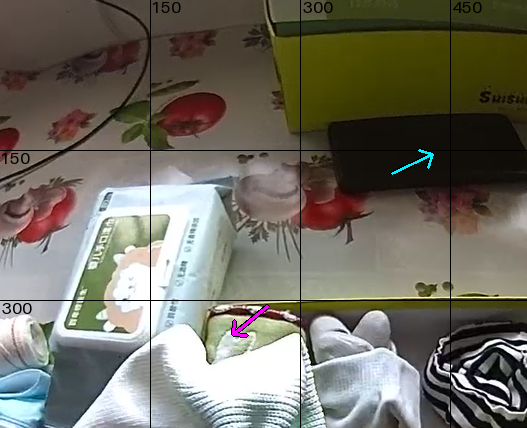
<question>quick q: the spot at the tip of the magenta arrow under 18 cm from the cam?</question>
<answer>No</answer>
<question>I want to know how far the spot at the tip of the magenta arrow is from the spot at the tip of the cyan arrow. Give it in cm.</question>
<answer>21.9 cm</answer>
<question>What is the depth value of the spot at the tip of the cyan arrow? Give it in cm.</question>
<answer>35.3 cm</answer>
